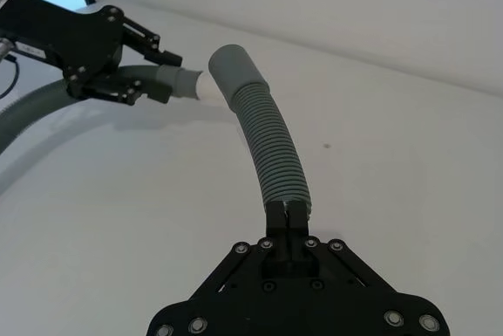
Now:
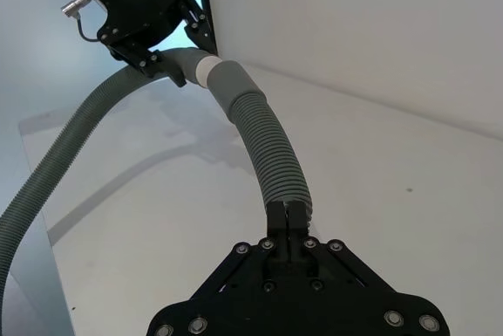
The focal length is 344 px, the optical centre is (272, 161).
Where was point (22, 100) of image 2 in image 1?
out of view
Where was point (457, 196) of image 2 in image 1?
[377, 149]
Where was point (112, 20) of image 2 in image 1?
moved
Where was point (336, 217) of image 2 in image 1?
[246, 192]
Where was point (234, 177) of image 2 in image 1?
[118, 153]
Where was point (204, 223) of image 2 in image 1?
[80, 222]
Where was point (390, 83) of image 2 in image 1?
[296, 15]
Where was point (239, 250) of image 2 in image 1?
on the gripper
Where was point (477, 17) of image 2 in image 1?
out of view
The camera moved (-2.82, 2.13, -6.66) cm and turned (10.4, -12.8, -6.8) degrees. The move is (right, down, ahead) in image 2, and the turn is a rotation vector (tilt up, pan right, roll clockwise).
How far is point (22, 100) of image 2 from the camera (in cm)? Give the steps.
In image 1: out of view, so can't triangulate
Depth ≈ 79.3 cm
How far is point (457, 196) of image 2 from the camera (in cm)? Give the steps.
In image 1: (377, 149)
Lens distortion: small
With the camera's turn undone = (377, 149) rotated by (-10.4, 12.8, 6.8) degrees = (468, 233)
Disparity in y = 233 - 196 = 37 px
Pixels from centre = 233 - 161 = 72 px
Depth = (focal length · move down - pixels from centre · move ahead) / disparity = (344 · 2.13 - 72 · (-6.66)) / 37 = (732.72 - (-479.52)) / 37 = 1212.24 / 37 = 32.8 cm
